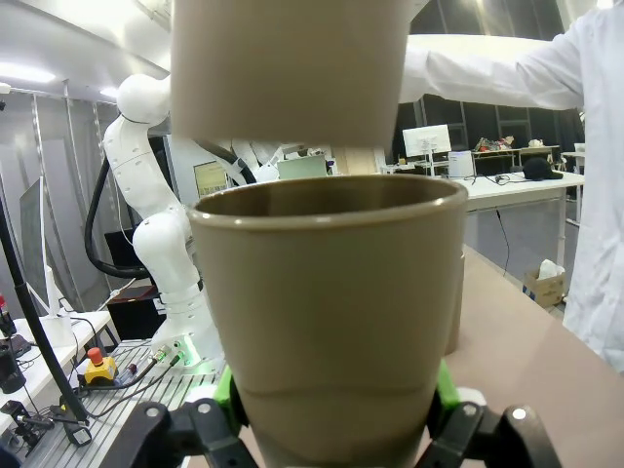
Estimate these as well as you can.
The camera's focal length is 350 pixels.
Operator: What distance is the spot at [26, 198] from the camera at? Use a full sentence.
Robot: The depth of the spot at [26, 198] is 78.7 centimetres.
Operator: Compute the depth of the spot at [136, 144] in camera coordinates. Use a full sentence.
Robot: Looking through the camera, the spot at [136, 144] is about 71.7 centimetres away.
Operator: Order the spot at [509, 35] and the spot at [35, 150] by distance to the camera: which is closest? Use a full sentence.
Robot: For the spot at [509, 35] versus the spot at [35, 150], closer to the camera is the spot at [35, 150].
Operator: Find the distance between the spot at [35, 150] and the spot at [26, 198]. Use a full sentence.
Robot: A string stretched from the spot at [35, 150] to the spot at [26, 198] would measure 300.3 centimetres.
Operator: Which object has the greater depth, the spot at [167, 57] or the spot at [198, 228]? Use a full sentence.
Robot: Of the spot at [167, 57] and the spot at [198, 228], the more distant from the viewpoint is the spot at [167, 57].
